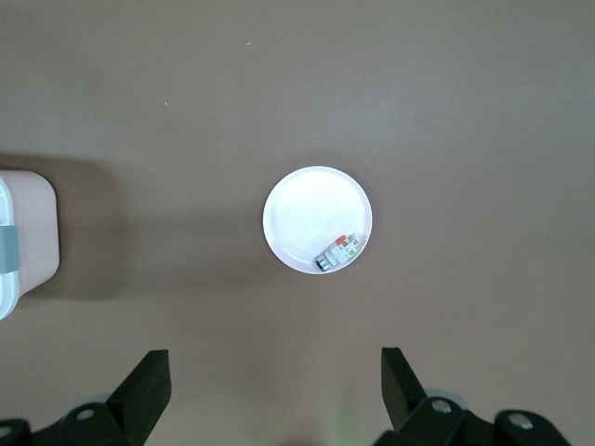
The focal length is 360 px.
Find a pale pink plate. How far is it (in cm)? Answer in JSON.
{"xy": [307, 218], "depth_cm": 62.0}
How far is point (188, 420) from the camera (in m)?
0.697
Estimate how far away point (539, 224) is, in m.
0.622
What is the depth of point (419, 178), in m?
0.612
